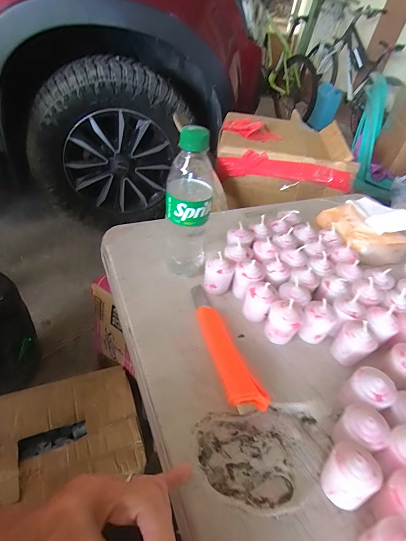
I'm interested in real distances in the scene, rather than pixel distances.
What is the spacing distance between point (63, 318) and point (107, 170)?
28.68 inches

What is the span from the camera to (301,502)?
0.26m

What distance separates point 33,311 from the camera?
128.6cm

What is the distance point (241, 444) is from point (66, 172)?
1470mm

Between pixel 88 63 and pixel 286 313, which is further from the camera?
pixel 88 63

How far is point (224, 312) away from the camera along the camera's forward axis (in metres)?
0.38

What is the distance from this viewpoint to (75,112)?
126.7cm

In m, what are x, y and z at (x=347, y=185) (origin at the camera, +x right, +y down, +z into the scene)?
(0.368, -0.216, 0.777)

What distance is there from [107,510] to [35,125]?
4.739 ft

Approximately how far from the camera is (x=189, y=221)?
0.36 metres

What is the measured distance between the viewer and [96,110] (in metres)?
1.27

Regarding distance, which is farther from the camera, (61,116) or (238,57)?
(238,57)

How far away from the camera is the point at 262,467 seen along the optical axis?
0.28 m

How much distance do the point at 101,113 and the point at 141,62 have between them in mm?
278

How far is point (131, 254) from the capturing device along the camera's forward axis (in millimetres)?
455

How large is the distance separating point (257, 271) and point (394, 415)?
8.01 inches

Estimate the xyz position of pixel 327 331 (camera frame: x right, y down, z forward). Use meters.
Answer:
(0.148, 0.073, 0.363)

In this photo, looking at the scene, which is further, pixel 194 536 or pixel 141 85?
pixel 141 85

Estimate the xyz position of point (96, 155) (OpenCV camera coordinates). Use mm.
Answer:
(-493, -532, 1412)

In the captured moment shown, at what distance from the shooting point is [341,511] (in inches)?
9.94

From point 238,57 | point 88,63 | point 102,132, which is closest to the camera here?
point 88,63

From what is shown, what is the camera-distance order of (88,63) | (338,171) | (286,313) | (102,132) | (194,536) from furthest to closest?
(102,132) > (88,63) > (338,171) > (286,313) > (194,536)

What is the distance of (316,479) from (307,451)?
23 mm
